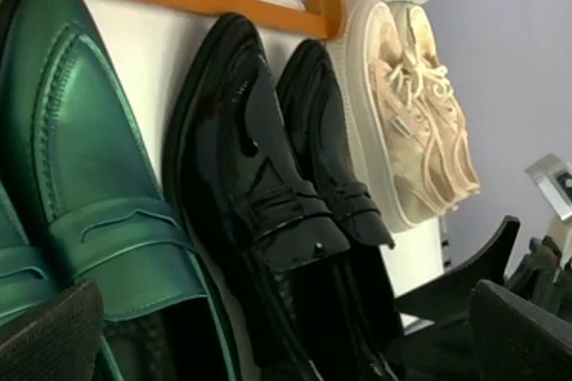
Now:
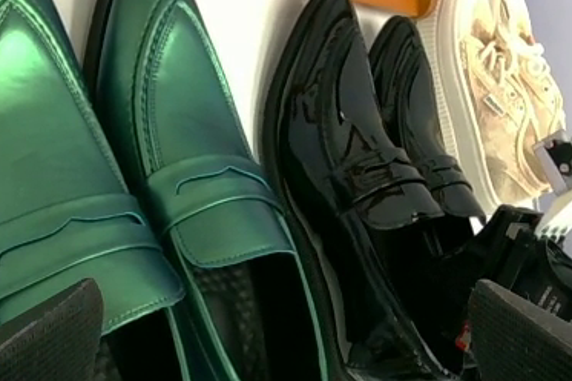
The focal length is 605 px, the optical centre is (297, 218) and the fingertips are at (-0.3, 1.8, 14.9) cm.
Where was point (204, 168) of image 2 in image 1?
[111, 213]
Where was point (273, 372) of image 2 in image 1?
out of view
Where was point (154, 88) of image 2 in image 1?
[55, 128]
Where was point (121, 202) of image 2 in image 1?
[21, 256]
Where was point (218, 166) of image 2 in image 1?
[126, 210]
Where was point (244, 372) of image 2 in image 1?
out of view
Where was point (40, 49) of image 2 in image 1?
out of view
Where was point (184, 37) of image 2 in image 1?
[88, 73]
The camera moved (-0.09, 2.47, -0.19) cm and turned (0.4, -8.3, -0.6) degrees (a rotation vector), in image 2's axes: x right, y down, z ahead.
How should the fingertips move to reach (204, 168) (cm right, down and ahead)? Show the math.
In image 1: (111, 213)
Lens distortion: small
With the camera's turn undone = (111, 213) rotated by (-0.4, 8.3, 0.6) degrees = (203, 216)
Disparity in y = 216 - 168 = 48 px
Pixels from centre = 216 - 218 = -2 px
Depth = (focal length * move down - pixels from centre * move ahead) / disparity = (605 * 2.47 - (-2) * (-0.19)) / 48 = (1494.35 - 0.38) / 48 = 1493.97 / 48 = 31.1 cm
Right of the camera = (x - centre x) * depth / focal length = (204 - 297) * 31.1 / 605 = -4.8 cm
Down from the camera = (y - centre y) * depth / focal length = (168 - 218) * 31.1 / 605 = -2.6 cm
Offset = (right, down, depth) - fingertips = (-4.8, -2.6, 31.1) - (-0.3, 1.8, 14.9) = (-4.5, -4.4, 16.2) cm
Is that point where the fingertips would close? no
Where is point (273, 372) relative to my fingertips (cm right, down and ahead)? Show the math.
In image 1: out of view, so can't triangulate
Depth: about 35.3 cm
Right of the camera = (x - centre x) * depth / focal length = (273 - 297) * 35.3 / 605 = -1.4 cm
Down from the camera = (y - centre y) * depth / focal length = (372 - 218) * 35.3 / 605 = 9.0 cm
Offset = (right, down, depth) - fingertips = (-1.4, 9.0, 35.3) - (-0.3, 1.8, 14.9) = (-1.1, 7.2, 20.4) cm
Is that point where the fingertips would close? no
